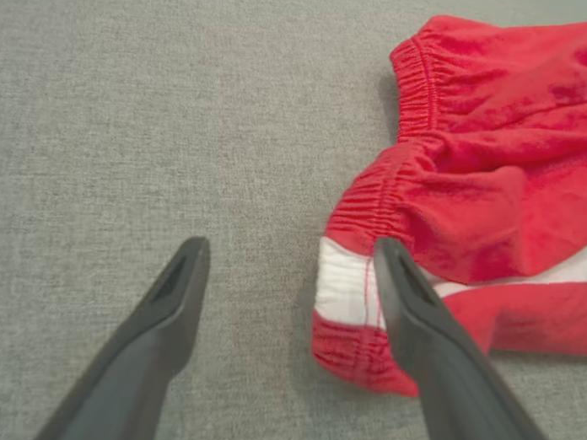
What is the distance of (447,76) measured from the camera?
199mm

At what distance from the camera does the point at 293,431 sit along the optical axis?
12.4 centimetres

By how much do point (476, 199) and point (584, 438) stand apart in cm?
9.4

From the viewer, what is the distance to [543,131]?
0.172 metres

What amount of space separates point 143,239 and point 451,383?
11.1 cm

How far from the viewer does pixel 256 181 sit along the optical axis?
6.71 inches

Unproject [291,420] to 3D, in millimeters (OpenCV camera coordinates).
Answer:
(-1, 62, 125)

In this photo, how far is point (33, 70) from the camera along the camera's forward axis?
18.0cm

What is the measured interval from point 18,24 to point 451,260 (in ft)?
0.745

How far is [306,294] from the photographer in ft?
0.485

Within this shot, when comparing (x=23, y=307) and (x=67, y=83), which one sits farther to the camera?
(x=67, y=83)

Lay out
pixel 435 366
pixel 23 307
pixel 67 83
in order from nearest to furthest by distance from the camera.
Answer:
pixel 435 366
pixel 23 307
pixel 67 83

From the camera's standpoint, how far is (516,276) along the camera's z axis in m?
0.151

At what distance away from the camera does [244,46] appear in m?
0.225

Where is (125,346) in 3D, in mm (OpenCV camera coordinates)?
(-31, 23, 73)

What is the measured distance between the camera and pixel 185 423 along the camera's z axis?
118 mm

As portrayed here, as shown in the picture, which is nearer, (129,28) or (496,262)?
(496,262)

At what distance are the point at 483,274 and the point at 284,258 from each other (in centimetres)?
7.2

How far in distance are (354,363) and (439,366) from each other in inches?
2.06

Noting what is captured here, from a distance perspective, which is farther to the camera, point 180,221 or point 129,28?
point 129,28

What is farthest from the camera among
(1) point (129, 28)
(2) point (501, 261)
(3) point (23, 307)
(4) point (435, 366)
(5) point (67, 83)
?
(1) point (129, 28)

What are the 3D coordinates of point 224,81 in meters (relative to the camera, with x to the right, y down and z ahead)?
(-0.034, -0.068, 0.203)

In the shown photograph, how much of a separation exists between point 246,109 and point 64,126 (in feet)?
0.259
